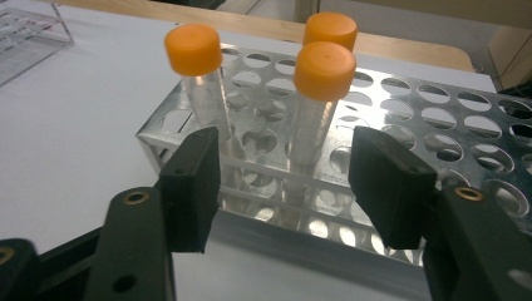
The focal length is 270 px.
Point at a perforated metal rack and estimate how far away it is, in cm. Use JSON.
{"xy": [464, 127], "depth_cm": 15.0}
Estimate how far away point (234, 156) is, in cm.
13.6
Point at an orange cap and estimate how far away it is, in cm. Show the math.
Pixel: (192, 40)
Endpoints: (188, 25), (198, 76)
Span in pixels = √((198 − 188)² + (76 − 25)²) = 52 px
Actual span ≈ 2.0 cm
Distance = focal length × actual span / span in pixels = 270 × 2.0 / 52 = 10.4 cm
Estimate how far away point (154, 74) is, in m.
0.301
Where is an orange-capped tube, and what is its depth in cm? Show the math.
Pixel: (331, 28)
Endpoints: (305, 26), (357, 33)
Span in pixels = √((357 − 305)² + (33 − 26)²) = 52 px
Actual span ≈ 2.1 cm
Distance = focal length × actual span / span in pixels = 270 × 2.1 / 52 = 10.9 cm
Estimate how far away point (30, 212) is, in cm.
19.2
